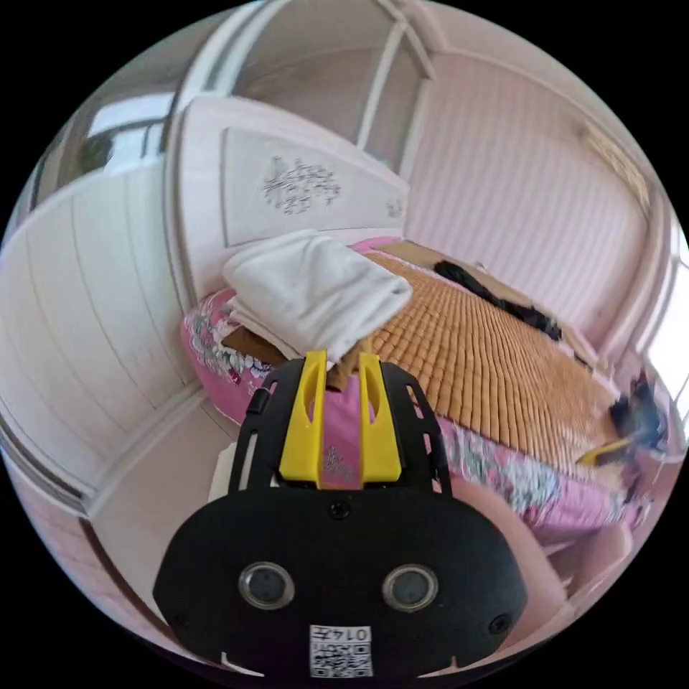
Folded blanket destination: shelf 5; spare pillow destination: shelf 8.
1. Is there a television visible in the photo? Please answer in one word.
No
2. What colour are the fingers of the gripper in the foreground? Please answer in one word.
Yellow
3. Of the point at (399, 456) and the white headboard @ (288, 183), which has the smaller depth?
Should be the point at (399, 456).
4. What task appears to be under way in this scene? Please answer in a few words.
Tidying fabric items on a bed
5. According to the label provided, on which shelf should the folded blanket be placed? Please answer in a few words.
Shelf 5
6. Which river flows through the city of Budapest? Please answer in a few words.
The Danube
